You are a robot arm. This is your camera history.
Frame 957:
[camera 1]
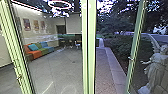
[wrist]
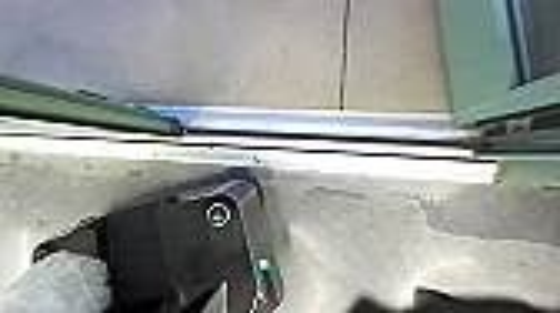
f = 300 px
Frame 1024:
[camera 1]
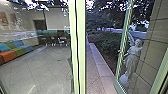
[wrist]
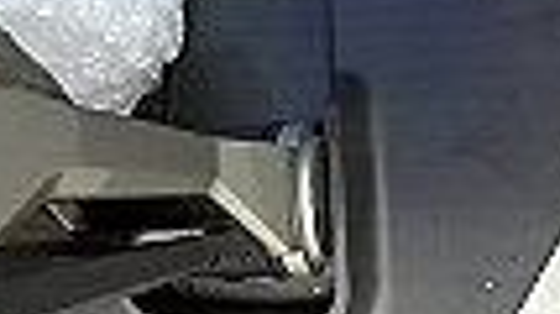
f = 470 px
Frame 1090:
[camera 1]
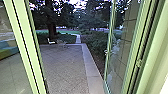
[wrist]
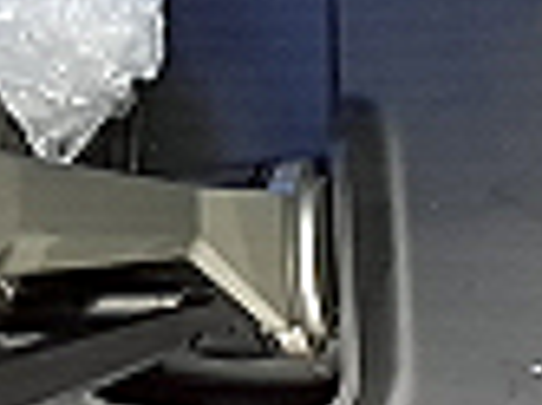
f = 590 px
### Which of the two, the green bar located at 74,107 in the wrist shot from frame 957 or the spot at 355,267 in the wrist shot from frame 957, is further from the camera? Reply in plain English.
Depth comparison of the green bar located at 74,107 in the wrist shot from frame 957 and the spot at 355,267 in the wrist shot from frame 957: the farther is the spot at 355,267 in the wrist shot from frame 957.

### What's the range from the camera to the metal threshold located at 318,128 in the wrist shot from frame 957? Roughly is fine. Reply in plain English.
The camera sees the metal threshold located at 318,128 in the wrist shot from frame 957 at a depth of 97 cm.

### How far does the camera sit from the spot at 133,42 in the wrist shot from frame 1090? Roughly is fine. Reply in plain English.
The distance between the camera and the spot at 133,42 in the wrist shot from frame 1090 comes out to 40 cm.

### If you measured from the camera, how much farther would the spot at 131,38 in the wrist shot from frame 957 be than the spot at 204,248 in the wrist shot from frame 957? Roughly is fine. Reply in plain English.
The spot at 131,38 in the wrist shot from frame 957 is more remote from the camera than the spot at 204,248 in the wrist shot from frame 957 by 29 cm.

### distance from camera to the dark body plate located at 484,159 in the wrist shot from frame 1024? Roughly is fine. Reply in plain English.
From the lens, the dark body plate located at 484,159 in the wrist shot from frame 1024 is about 37 cm away.

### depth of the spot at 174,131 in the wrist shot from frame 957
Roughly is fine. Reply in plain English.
Seen from the camera, the spot at 174,131 in the wrist shot from frame 957 lies at a depth of 102 cm.

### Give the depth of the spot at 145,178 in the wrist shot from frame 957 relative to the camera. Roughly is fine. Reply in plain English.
Relative to the camera, the spot at 145,178 in the wrist shot from frame 957 sits at a depth of 109 cm.

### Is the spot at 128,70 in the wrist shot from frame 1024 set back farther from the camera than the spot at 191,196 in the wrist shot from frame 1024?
yes

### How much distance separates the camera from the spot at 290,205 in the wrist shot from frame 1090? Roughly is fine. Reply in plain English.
The estimated depth of the spot at 290,205 in the wrist shot from frame 1090 from the camera is 33 cm.

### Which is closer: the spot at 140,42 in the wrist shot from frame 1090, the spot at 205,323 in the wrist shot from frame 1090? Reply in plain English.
Comparing the spot at 140,42 in the wrist shot from frame 1090 and the spot at 205,323 in the wrist shot from frame 1090, the smaller distance from the camera belongs to the spot at 205,323 in the wrist shot from frame 1090.

